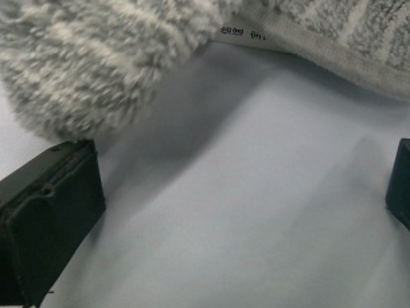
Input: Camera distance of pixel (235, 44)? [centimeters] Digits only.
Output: 12.6
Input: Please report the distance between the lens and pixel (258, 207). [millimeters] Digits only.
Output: 98
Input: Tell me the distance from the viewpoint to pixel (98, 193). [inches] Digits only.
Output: 3.4
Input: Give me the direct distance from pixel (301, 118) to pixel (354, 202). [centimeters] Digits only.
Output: 3.6
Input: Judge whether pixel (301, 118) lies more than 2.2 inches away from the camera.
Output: yes
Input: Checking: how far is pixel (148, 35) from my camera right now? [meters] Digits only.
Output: 0.079
